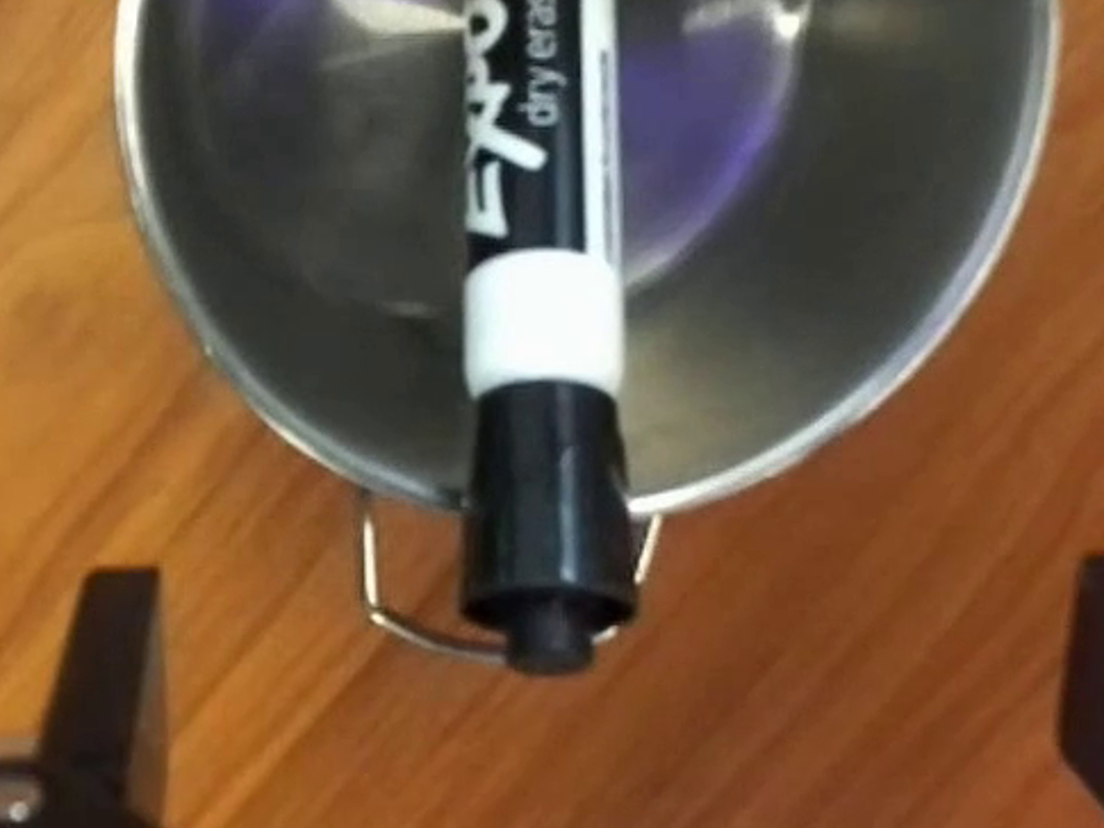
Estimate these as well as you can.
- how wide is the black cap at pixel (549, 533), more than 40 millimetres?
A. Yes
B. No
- B
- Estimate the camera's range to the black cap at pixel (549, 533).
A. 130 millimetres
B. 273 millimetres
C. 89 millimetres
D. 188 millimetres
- D
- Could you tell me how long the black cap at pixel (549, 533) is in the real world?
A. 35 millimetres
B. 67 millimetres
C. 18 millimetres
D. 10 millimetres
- A
